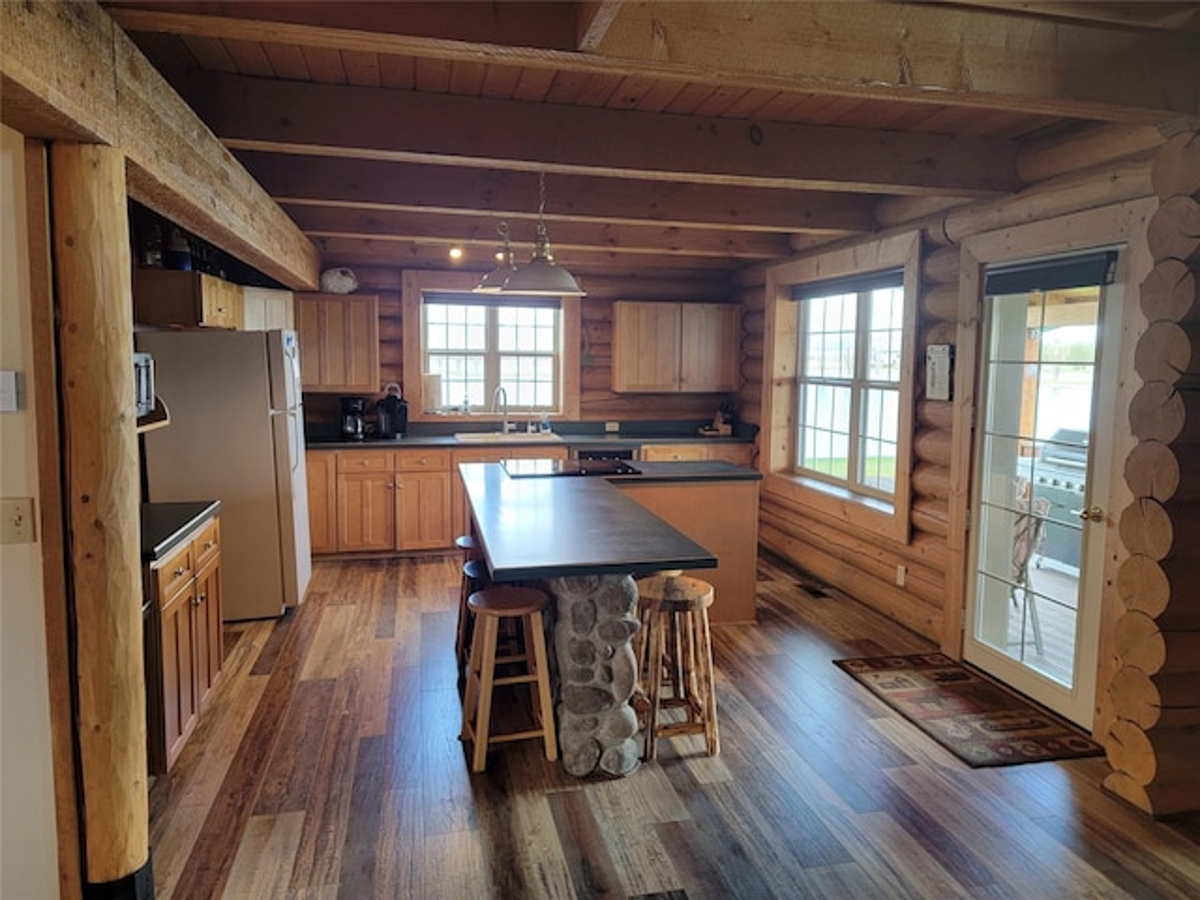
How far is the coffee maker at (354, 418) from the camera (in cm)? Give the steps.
Edge pixels: (352, 396), (352, 440)
True size ≈ 33.5 cm
Apparent size = 440 - 396 = 44 px
Focal length ≈ 810 px
Depth = focal length · true size / apparent size = 810 · 33.5 / 44 = 616.7 cm
